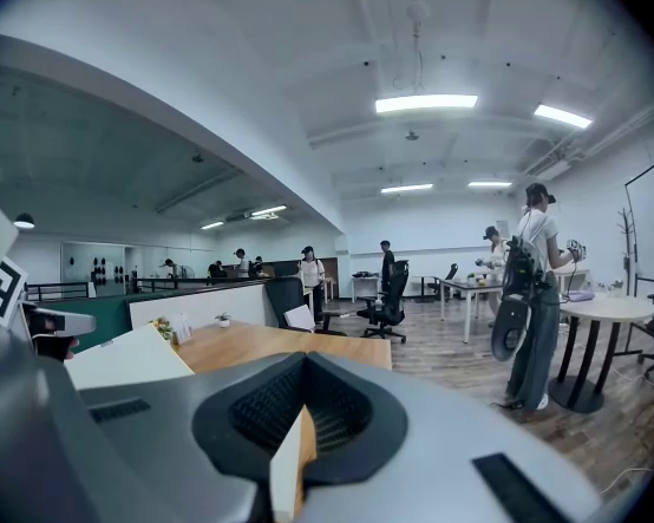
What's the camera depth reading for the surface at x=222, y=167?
3.22m.
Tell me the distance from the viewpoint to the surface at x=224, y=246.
5.49m.
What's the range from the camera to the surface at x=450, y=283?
2.52m.
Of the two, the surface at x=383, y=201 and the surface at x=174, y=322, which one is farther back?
The surface at x=383, y=201.
